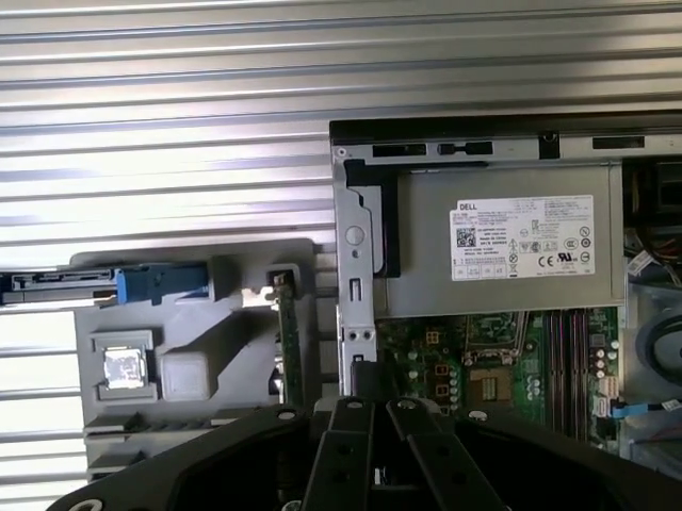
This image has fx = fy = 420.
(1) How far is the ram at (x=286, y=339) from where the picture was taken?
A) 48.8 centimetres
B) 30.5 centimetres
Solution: B)
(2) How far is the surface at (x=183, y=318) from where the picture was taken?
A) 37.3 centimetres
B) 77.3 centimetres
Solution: A)
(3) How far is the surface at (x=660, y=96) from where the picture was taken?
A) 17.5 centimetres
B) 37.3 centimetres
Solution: B)
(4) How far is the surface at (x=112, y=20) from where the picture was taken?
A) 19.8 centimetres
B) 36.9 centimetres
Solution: B)
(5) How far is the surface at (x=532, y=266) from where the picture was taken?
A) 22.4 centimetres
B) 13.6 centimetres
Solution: A)
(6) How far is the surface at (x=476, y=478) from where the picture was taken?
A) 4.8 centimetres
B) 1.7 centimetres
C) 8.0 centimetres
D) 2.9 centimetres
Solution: C)
